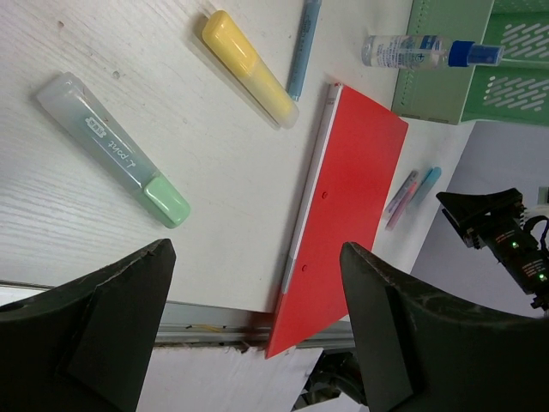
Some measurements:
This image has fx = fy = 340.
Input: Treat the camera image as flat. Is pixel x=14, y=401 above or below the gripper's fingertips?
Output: below
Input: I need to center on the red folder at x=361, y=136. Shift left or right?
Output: right
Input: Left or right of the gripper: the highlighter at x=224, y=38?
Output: left
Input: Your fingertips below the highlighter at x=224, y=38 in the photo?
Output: yes
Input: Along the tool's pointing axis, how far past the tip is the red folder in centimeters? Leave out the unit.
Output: 23.5
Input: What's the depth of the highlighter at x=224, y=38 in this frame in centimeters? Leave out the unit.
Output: 21.7
